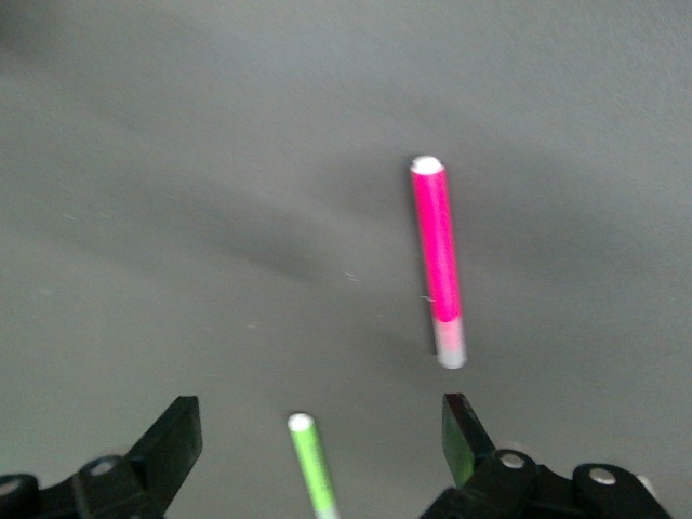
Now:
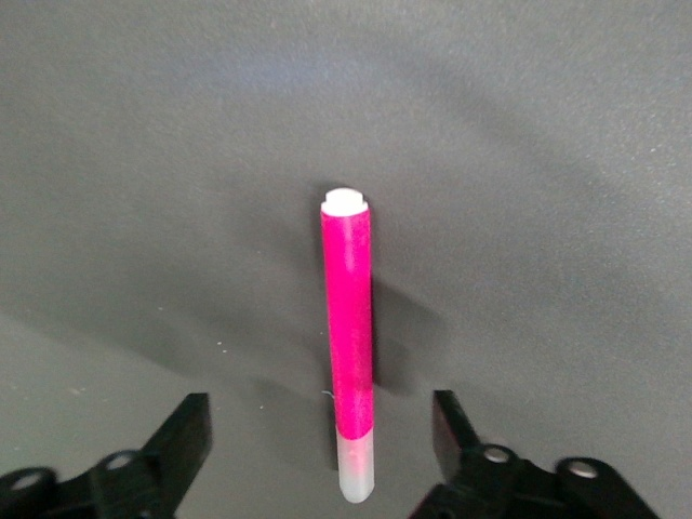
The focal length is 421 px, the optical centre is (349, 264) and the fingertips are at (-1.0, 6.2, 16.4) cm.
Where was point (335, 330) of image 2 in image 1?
[428, 254]
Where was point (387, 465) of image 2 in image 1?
[475, 346]
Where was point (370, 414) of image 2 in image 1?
[457, 307]
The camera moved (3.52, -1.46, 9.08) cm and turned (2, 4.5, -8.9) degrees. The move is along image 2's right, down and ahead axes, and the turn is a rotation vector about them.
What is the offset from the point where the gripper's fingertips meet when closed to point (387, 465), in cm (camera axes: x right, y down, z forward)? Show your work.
Match in image 1: (475, 346)
Lens distortion: small
With the camera's turn undone = (475, 346) rotated by (-2, -4.5, 8.9) degrees = (426, 375)
Parallax in y = 375 - 465 = -90 px
Pixels from centre = 375 - 264 = 111 px
Depth = (focal length · move down - pixels from centre · move ahead) / parallax = (421 · (-1.46) - 111 · 9.08) / (-90) = (-614.66 - 1007.88) / (-90) = -1622.54 / (-90) = 18.0 cm
Right of the camera = (x - centre x) · depth / focal length = (387 - 349) · 18.0 / 421 = 1.6 cm
Down from the camera = (y - centre y) · depth / focal length = (465 - 264) · 18.0 / 421 = 8.6 cm
Offset = (right, down, depth) - fingertips = (1.6, 8.6, 18.0) - (-1.0, 6.2, 16.4) = (2.6, 2.4, 1.6) cm
Would closing now pinch that exact spot? no
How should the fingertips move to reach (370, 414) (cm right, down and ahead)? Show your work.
Match in image 1: (457, 307)
Lens distortion: small
With the camera's turn undone = (457, 307) rotated by (-2, -4.5, 8.9) degrees = (414, 335)
Parallax in y = 335 - 414 = -79 px
Pixels from centre = 335 - 264 = 71 px
Depth = (focal length · move down - pixels from centre · move ahead) / parallax = (421 · (-1.46) - 71 · 9.08) / (-79) = (-614.66 - 644.68) / (-79) = -1259.34 / (-79) = 15.9 cm
Right of the camera = (x - centre x) · depth / focal length = (370 - 349) · 15.9 / 421 = 0.8 cm
Down from the camera = (y - centre y) · depth / focal length = (414 - 264) · 15.9 / 421 = 5.7 cm
Offset = (right, down, depth) - fingertips = (0.8, 5.7, 15.9) - (-1.0, 6.2, 16.4) = (1.8, -0.5, -0.5) cm
Would closing now pinch that exact spot? yes
